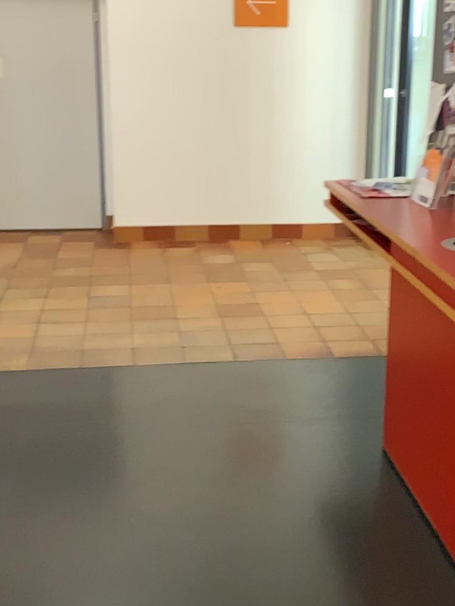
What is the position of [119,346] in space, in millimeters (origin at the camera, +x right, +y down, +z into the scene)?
(-538, 216, 4931)

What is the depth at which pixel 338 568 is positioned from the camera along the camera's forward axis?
116 inches

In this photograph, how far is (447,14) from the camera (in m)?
4.05

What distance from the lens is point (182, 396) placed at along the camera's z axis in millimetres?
4298

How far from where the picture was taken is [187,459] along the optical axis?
12.1 feet

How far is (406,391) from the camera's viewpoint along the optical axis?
3253 mm

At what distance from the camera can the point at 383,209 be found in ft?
12.4

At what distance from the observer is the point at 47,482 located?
139 inches

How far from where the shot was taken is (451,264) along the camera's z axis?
9.58 feet

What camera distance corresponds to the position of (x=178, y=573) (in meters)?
2.95
